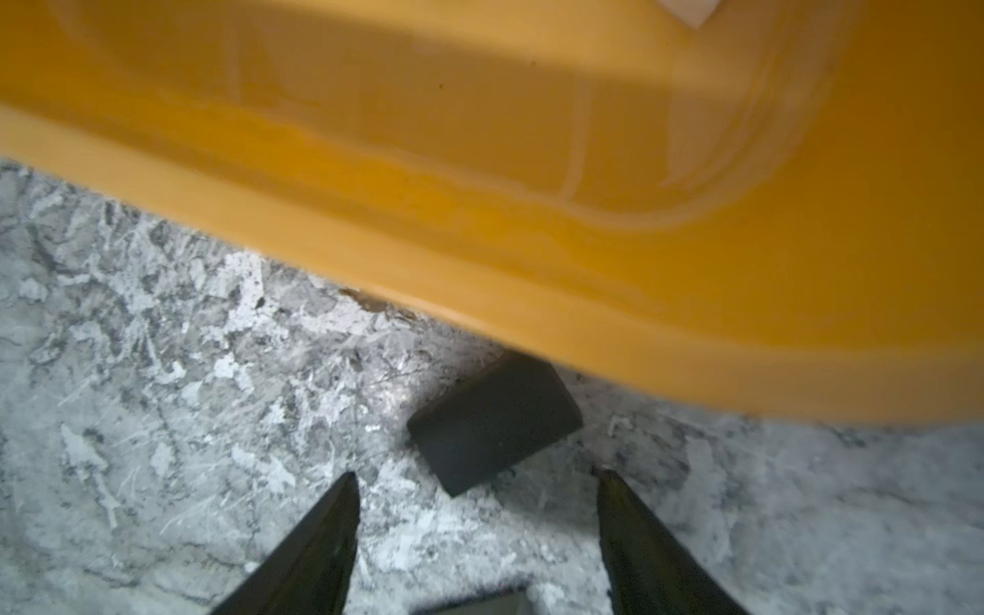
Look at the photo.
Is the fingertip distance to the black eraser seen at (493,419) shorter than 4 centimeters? Yes.
